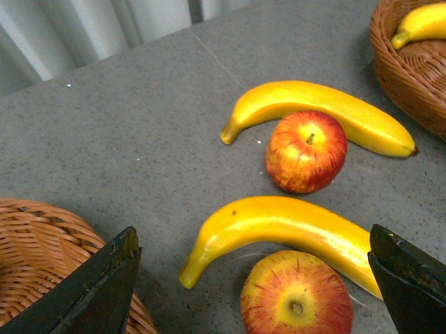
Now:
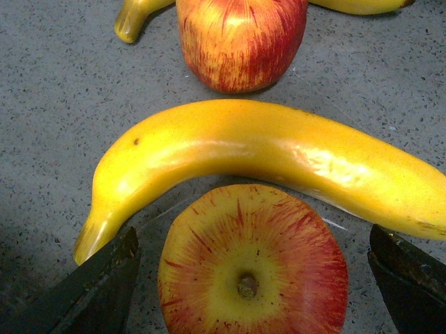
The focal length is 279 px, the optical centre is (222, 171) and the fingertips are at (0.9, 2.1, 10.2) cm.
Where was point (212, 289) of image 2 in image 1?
[278, 304]
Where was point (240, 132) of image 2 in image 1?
[297, 220]
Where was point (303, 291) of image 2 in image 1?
[328, 315]
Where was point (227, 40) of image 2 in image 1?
[298, 167]
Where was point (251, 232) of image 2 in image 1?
[303, 277]
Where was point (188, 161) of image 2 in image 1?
[262, 231]
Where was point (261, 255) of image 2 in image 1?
[307, 292]
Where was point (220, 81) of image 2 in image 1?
[287, 185]
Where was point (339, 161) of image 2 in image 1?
[355, 249]
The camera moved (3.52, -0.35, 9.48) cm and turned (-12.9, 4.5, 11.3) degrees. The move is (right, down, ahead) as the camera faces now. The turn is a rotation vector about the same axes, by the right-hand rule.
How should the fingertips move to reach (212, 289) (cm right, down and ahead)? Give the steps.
In image 1: (278, 304)
Lens distortion: small
With the camera's turn undone = (278, 304) rotated by (12.9, -4.5, -11.3) degrees = (269, 222)
Shift in y = 222 - 289 = -67 px
Pixels from centre = 222 - 171 = 51 px
Depth = (focal length × move down - pixels from centre × move ahead) / shift = (279 × (-0.35) - 51 × 9.48) / (-67) = (-97.65 - 483.48) / (-67) = -581.13 / (-67) = 8.7 cm
Right of the camera = (x - centre x) × depth / focal length = (212 - 222) × 8.7 / 279 = -0.3 cm
Down from the camera = (y - centre y) × depth / focal length = (289 - 171) × 8.7 / 279 = 3.7 cm
Offset = (right, down, depth) - fingertips = (-0.3, 3.7, 8.7) - (0.9, 2.1, 10.2) = (-1.2, 1.6, -1.5) cm
Between the fingers? yes
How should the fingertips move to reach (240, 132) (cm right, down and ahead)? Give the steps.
In image 1: (297, 220)
Lens distortion: small
With the camera's turn undone = (297, 220) rotated by (12.9, -4.5, -11.3) degrees = (275, 144)
Shift in x = 275 - 240 = 35 px
Pixels from centre = 275 - 222 = 53 px
Depth = (focal length × move right - pixels from centre × move ahead) / shift = (279 × 3.52 - 53 × 9.48) / 35 = (982.08 - 502.44) / 35 = 479.64 / 35 = 13.7 cm
Right of the camera = (x - centre x) × depth / focal length = (240 - 222) × 13.7 / 279 = 0.9 cm
Down from the camera = (y - centre y) × depth / focal length = (132 - 171) × 13.7 / 279 = -1.9 cm
Offset = (right, down, depth) - fingertips = (0.9, -1.9, 13.7) - (0.9, 2.1, 10.2) = (0.0, -4.0, 3.5) cm
Between the fingers? no
